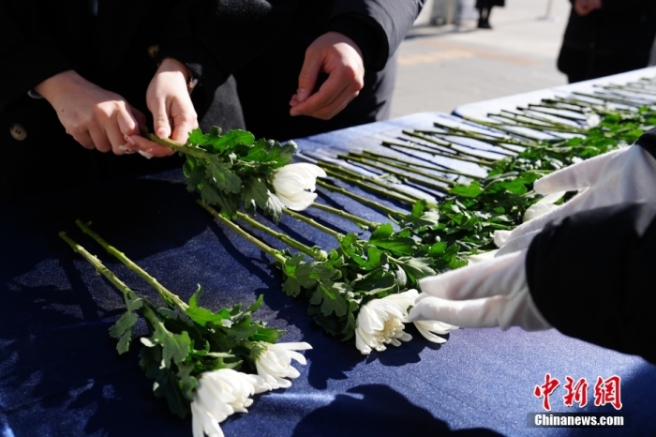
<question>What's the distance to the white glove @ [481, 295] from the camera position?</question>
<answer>~47.9 inches</answer>
